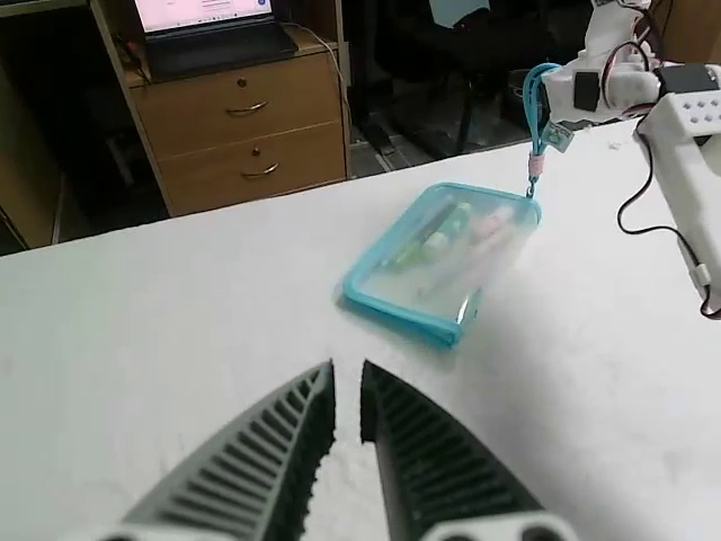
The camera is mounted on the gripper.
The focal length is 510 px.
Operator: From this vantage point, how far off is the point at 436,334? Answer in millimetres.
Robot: 447 mm.
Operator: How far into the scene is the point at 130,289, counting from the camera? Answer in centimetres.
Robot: 51.7 cm.
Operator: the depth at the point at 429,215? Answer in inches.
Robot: 22.5 in.
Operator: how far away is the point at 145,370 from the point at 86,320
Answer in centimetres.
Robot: 9.8 cm.
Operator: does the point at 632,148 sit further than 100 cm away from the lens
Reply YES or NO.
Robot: NO.
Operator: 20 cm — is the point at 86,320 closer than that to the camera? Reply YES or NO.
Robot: NO.
